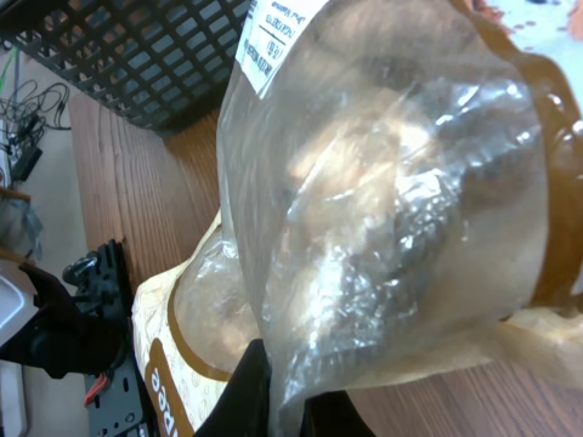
Looking through the camera, point <20, 84> is about 242.2 centimeters away.
The distance from the camera to point <28, 111> comes out to 225.4 centimeters.
Of point <47, 159> and point <173, 84>, the one in front from the camera's view is point <173, 84>.
The camera is separated from point <114, 348> by 45.8 centimeters.
The distance separating point <173, 84> and point <114, 348> is roughly 35.3 centimeters.
